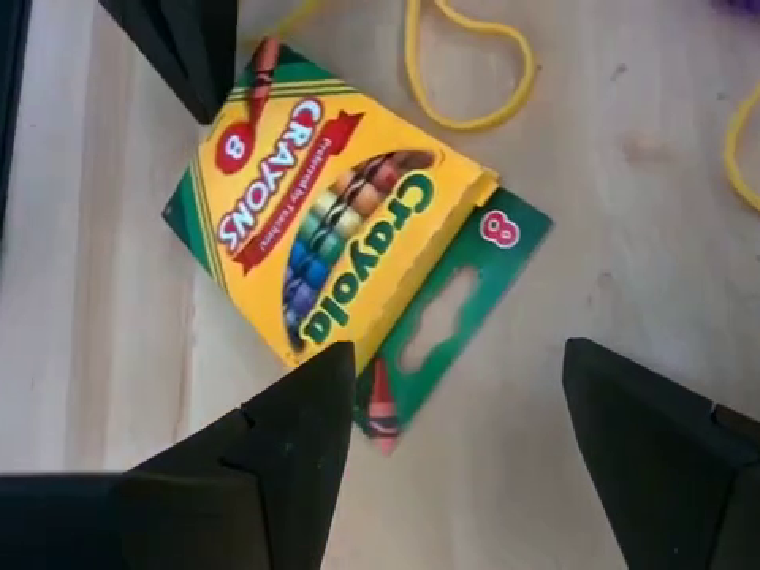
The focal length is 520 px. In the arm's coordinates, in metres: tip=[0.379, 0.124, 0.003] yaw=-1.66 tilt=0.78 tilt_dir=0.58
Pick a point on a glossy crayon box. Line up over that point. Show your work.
Glossy crayon box: pixel (325, 200)
Going straight down, the gripper lands at: (492, 374)
Error right in the image ~ -0.039 m
Error up in the image ~ 0.046 m
Image right, in the arm's axes = (cos(yaw), sin(yaw)) = (cos(-1.66), sin(-1.66)) = (-0.089, -0.996)
Image up, in the arm's axes = (-sin(yaw), cos(yaw)) = (0.996, -0.089)
Move = error right * image right + error up * image up = -0.039 * (-0.089, -0.996) + 0.046 * (0.996, -0.089) = (0.049, 0.035) m
New position = tip + move = (0.379, 0.124) + (0.049, 0.035) = (0.428, 0.159) m
Distance to move = sqrt(0.049**2 + 0.035**2) = 0.060 m
Lined up before moving (within 0.02 m)? 0.060 >= 0.02, so no
